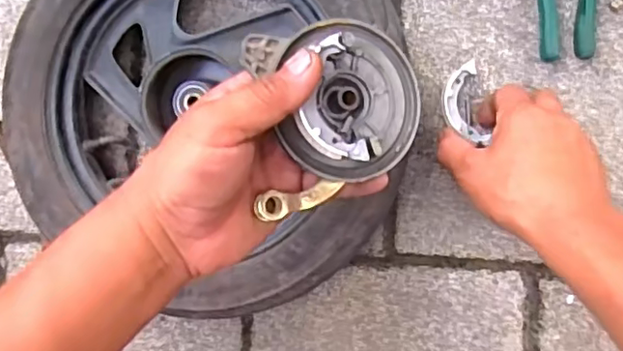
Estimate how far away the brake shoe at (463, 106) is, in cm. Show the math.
Opposite edges: (464, 62), (484, 147)
True size parallel to the image plane ≈ 7.4 cm
Apparent size = √((484 − 464)² + (147 − 62)²) = 87 px
Focal length ≈ 580 px
Depth = focal length × true size / apparent size = 580 × 7.4 / 87 = 49.3 cm
